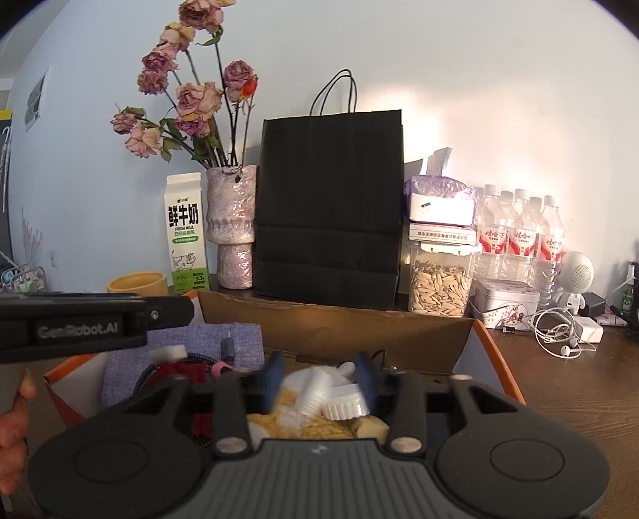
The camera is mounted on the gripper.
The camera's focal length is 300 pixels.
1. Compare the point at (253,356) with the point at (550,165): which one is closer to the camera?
The point at (253,356).
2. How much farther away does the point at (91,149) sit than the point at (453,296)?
33.3 cm.
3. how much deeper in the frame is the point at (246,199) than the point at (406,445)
45.9 cm.
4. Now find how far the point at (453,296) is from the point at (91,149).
123.3 cm.
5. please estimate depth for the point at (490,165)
45.4 cm.
